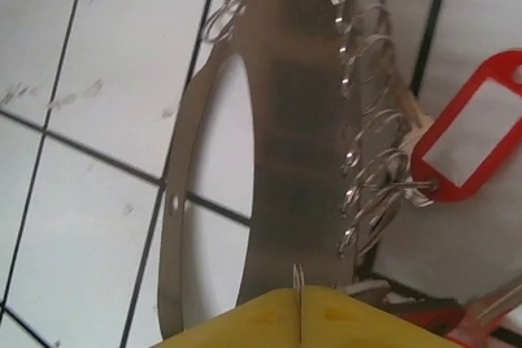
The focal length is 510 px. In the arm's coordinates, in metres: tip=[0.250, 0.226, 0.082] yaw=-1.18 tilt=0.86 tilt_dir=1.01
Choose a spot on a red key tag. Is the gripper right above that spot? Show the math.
Red key tag: at (504, 99)
Where the gripper would land: (436, 282)
Error right in the image ~ 0.024 m
Error up in the image ~ 0.052 m
Image right, in the arm's axes = (cos(yaw), sin(yaw)) = (cos(-1.18), sin(-1.18)) = (0.381, -0.925)
Image up, in the arm's axes = (-sin(yaw), cos(yaw)) = (0.925, 0.381)
Move = error right * image right + error up * image up = 0.024 * (0.381, -0.925) + 0.052 * (0.925, 0.381) = (0.057, -0.002) m
Goal = tip + move = (0.250, 0.226) + (0.057, -0.002) = (0.307, 0.224) m
Length of the move = sqrt(0.057**2 + (-0.002)**2) = 0.057 m
Lined up (within 0.02 m)? 0.057 >= 0.02, so no
